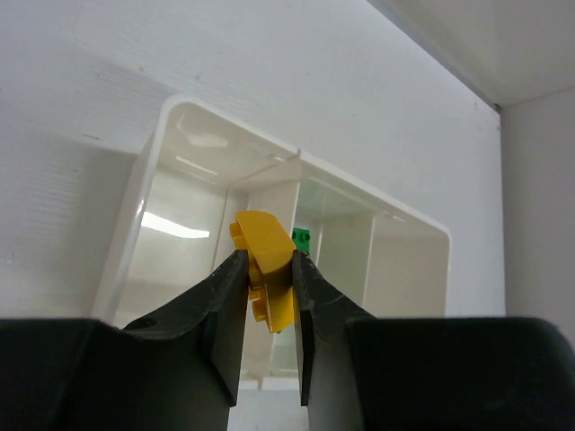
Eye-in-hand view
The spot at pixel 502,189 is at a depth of 684 millimeters.
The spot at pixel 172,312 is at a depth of 82 millimeters.
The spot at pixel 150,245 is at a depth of 248 millimeters.
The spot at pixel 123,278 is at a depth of 154 millimeters.
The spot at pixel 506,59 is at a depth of 574 millimeters.
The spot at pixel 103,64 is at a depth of 239 millimeters.
